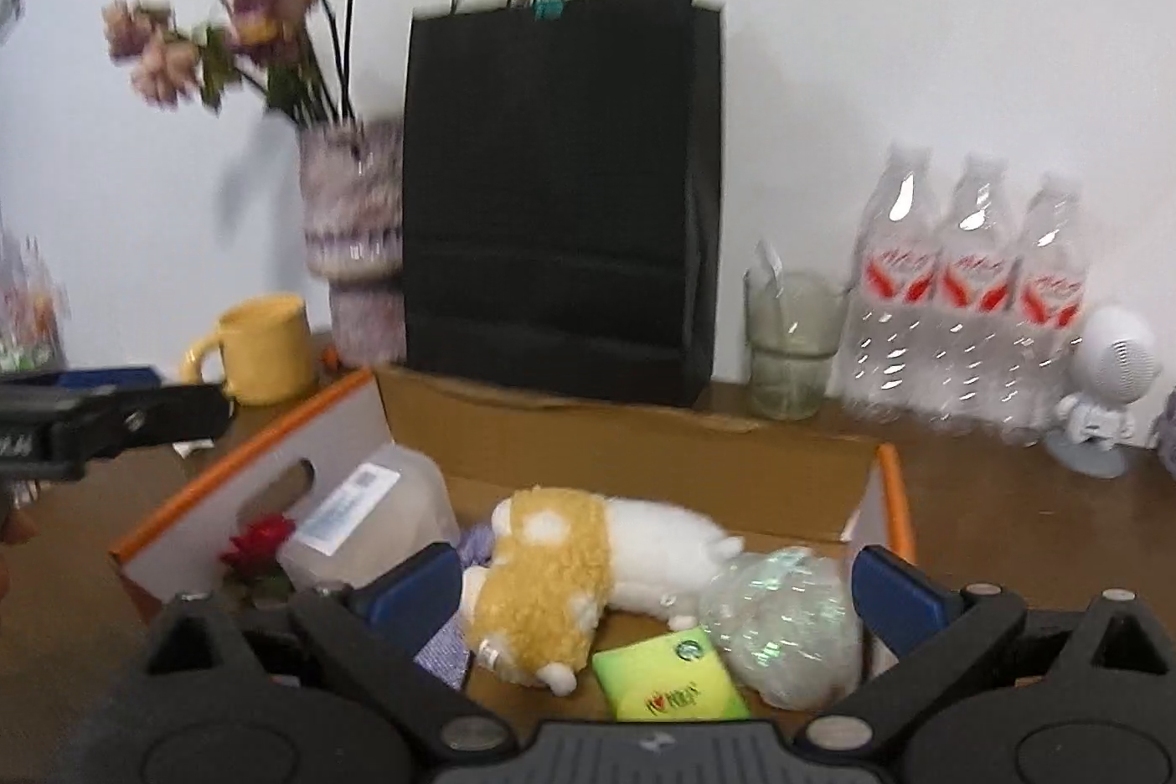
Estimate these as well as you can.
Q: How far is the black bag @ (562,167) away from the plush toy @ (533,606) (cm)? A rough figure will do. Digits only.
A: 32
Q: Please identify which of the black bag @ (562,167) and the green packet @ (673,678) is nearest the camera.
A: green packet
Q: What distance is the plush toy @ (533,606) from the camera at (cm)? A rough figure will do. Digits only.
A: 24
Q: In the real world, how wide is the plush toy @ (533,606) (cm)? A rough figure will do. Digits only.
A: 5
